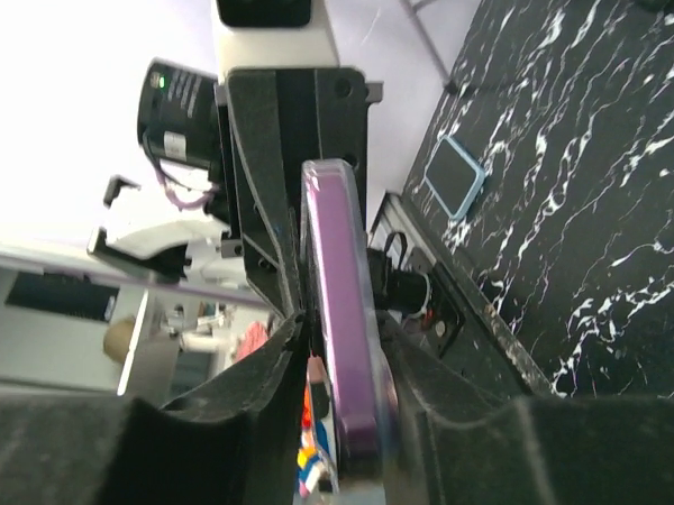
For this image, determine the depth of the blue-cased phone at 455,174. A rough figure will do. Tell me briefly.
=> Estimated at 625 mm.
which is deeper the spot at 606,264 or the spot at 55,363
Tell me briefly.
=> The spot at 55,363, by depth.
Compute the depth of the spot at 472,80 in camera coordinates. A rough figure will do. Tell me briefly.
=> Approximately 656 mm.
Could you tell me how far apart the spot at 472,80 and the blue-cased phone at 455,174 really are? A rough figure will do. Tell me briefly.
=> They're about 154 mm apart.
